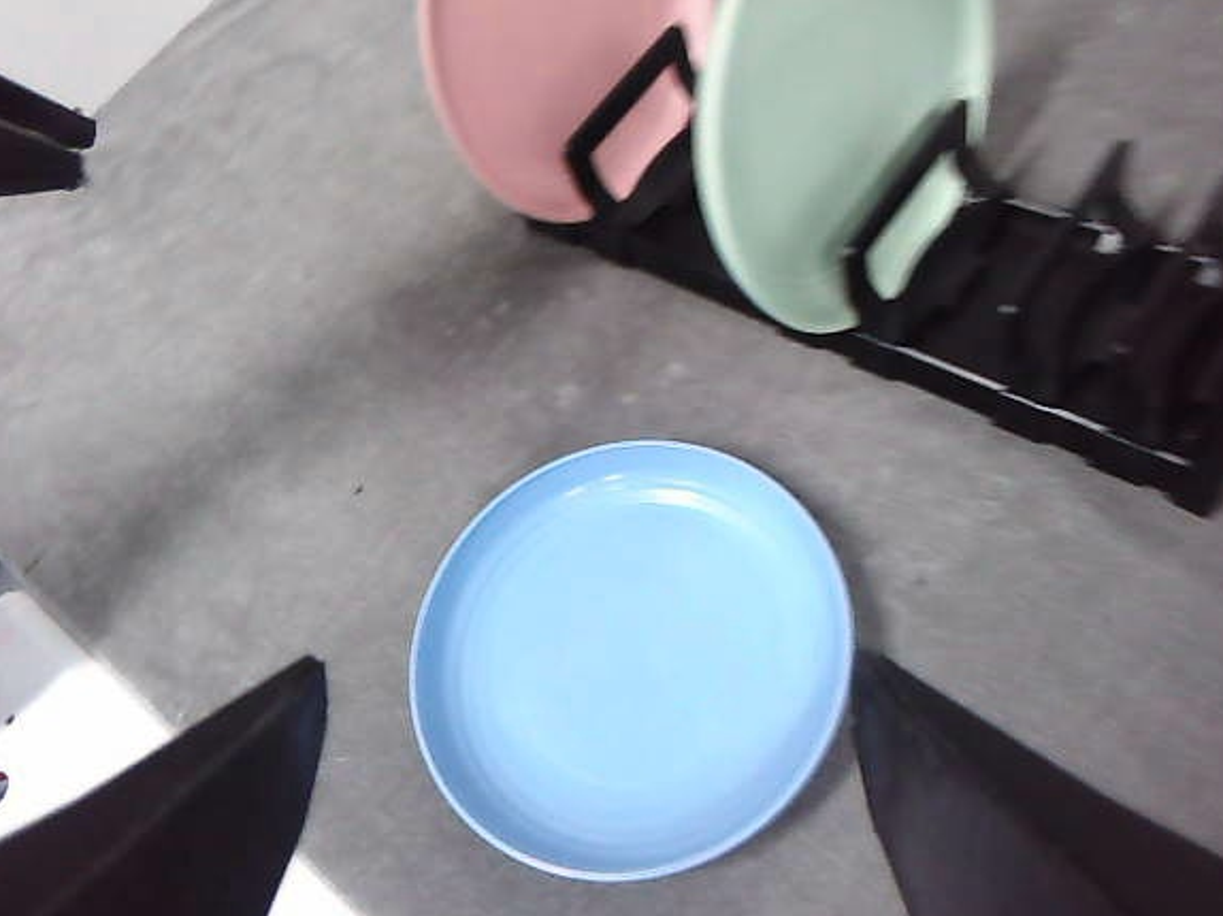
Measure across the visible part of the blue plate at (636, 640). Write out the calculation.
Real span: about 19.5 cm
Edges: (631, 444), (631, 878)
Span in the image = 878 - 444 = 434 px
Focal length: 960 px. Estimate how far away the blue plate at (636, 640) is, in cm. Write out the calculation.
Distance from the camera = focal length * real span / span in the image = 960 * 19.5 / 434 = 43.1 cm
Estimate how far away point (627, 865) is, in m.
0.377
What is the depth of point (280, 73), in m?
0.768
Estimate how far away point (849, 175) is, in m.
0.459
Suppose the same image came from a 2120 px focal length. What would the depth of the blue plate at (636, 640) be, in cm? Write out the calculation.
Distance from the camera = focal length * real span / span in the image = 2120 * 19.5 / 434 = 95.3 cm
